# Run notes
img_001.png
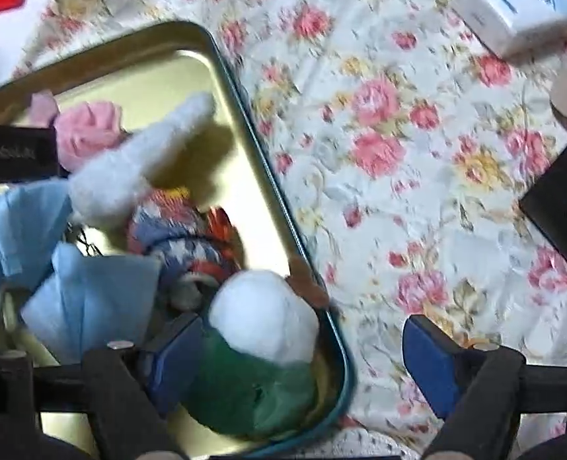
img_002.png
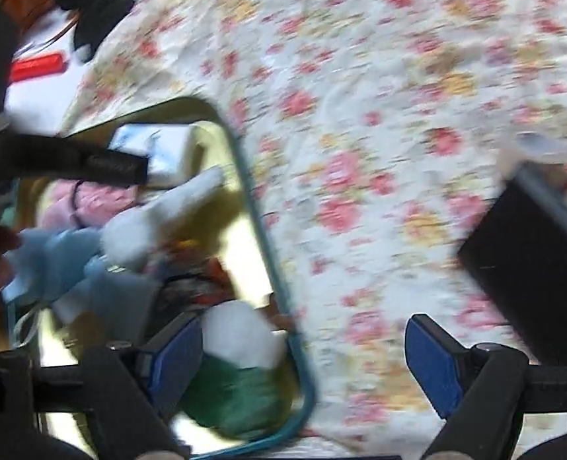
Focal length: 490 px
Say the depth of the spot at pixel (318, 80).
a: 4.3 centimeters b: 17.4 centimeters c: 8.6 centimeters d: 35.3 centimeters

d: 35.3 centimeters

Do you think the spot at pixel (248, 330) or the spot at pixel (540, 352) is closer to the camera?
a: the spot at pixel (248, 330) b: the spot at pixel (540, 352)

b: the spot at pixel (540, 352)

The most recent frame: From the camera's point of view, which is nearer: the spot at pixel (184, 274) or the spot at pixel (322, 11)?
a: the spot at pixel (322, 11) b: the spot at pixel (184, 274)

b: the spot at pixel (184, 274)

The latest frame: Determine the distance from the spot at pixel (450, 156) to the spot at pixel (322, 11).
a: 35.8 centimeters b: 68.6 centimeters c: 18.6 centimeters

c: 18.6 centimeters

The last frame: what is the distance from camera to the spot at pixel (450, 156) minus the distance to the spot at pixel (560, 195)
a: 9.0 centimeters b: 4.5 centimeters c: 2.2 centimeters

a: 9.0 centimeters

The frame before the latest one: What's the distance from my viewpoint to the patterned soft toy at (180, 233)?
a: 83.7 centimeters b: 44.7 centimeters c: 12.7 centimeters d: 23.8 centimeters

d: 23.8 centimeters

